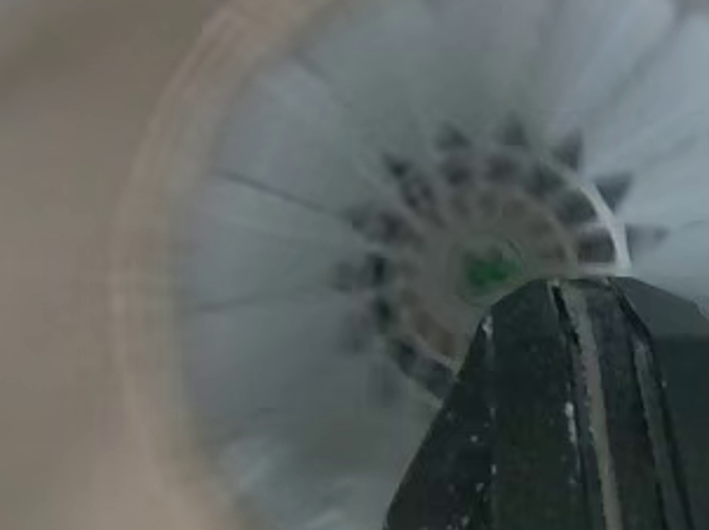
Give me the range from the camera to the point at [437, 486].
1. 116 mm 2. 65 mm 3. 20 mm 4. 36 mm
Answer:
2.
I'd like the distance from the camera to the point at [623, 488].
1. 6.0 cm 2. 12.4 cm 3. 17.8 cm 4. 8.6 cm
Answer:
1.
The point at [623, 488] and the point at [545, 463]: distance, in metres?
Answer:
0.005 m.
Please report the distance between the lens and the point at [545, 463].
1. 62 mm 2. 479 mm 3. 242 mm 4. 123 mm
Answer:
1.
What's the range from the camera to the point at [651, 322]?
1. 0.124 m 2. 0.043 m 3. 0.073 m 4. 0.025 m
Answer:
3.
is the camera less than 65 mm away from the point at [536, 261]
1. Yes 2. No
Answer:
2.
